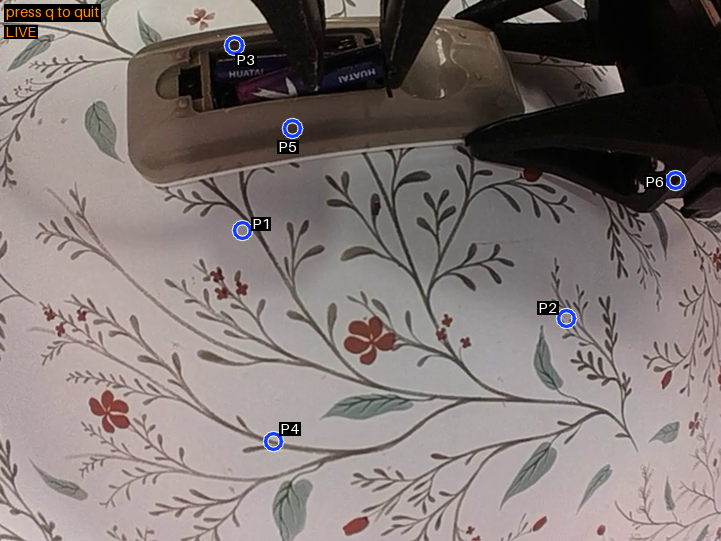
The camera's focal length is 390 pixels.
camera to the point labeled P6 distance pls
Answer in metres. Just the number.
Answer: 0.094
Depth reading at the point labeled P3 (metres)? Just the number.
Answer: 0.093
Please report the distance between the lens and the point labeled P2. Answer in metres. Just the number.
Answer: 0.139
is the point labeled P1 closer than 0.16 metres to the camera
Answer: Yes
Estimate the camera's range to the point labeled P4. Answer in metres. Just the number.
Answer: 0.111
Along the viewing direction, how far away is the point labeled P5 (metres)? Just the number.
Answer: 0.098
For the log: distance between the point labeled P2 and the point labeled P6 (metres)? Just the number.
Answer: 0.069
